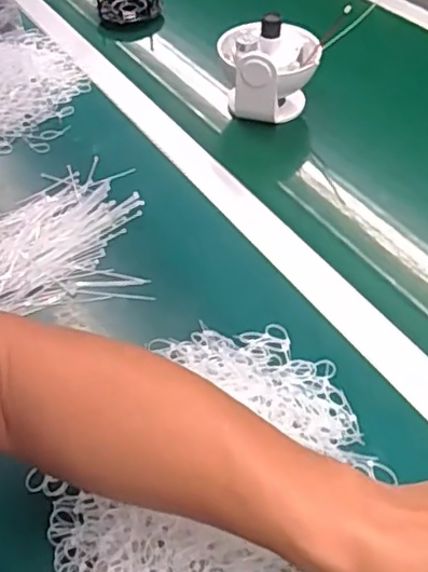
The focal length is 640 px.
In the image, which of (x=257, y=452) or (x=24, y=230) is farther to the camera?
(x=24, y=230)

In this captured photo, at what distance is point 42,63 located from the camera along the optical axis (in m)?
0.816

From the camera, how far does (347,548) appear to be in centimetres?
32.2

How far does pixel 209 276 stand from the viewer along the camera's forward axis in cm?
60.0

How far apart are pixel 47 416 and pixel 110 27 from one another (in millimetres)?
730

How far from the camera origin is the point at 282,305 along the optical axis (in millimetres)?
578

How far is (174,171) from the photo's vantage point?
71.7 cm

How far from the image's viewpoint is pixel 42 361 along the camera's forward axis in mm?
365

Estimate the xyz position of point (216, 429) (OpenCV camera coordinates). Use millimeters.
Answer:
(0, 75, 354)

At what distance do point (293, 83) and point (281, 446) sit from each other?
47.3 cm

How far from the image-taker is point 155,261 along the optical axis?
0.613 m

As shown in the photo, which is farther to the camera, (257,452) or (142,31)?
(142,31)

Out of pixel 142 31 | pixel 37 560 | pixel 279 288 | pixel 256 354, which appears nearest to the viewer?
pixel 37 560

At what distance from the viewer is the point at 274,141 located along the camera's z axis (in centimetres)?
77.1

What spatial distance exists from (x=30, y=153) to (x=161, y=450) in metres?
0.479

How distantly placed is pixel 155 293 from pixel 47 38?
19.32 inches

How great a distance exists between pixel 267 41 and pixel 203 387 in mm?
475

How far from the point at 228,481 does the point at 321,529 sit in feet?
0.159

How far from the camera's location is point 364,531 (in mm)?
324

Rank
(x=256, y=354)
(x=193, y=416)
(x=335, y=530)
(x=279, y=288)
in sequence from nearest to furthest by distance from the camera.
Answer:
(x=335, y=530) → (x=193, y=416) → (x=256, y=354) → (x=279, y=288)

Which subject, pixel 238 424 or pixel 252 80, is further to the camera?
pixel 252 80

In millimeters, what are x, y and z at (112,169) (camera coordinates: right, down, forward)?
(-111, -127, 691)

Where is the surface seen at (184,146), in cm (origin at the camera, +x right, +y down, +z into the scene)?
(-3.8, -18.3, 82.8)
